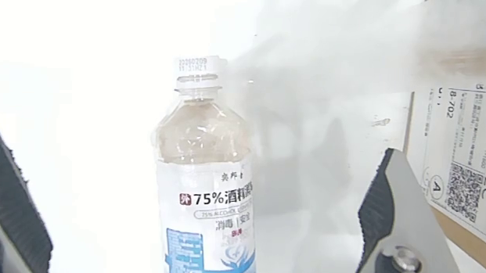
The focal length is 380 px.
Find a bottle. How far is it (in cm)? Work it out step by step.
Location: (204, 146)
Opposite edges: (159, 196), (252, 191)
Size in the image = √((252 − 159)² + (196 − 191)²) = 93 px
Actual size ≈ 5.6 cm
Distance from the camera = focal length × actual size / size in the image = 380 × 5.6 / 93 = 22.9 cm
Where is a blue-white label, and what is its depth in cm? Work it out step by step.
Location: (207, 226)
Opposite edges: (162, 232), (253, 229)
Size in the image = √((253 − 162)² + (232 − 229)²) = 91 px
Actual size ≈ 5.5 cm
Distance from the camera = focal length × actual size / size in the image = 380 × 5.5 / 91 = 23.0 cm
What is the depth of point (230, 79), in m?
0.275
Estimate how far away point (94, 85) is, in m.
0.280
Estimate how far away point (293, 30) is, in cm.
26.5
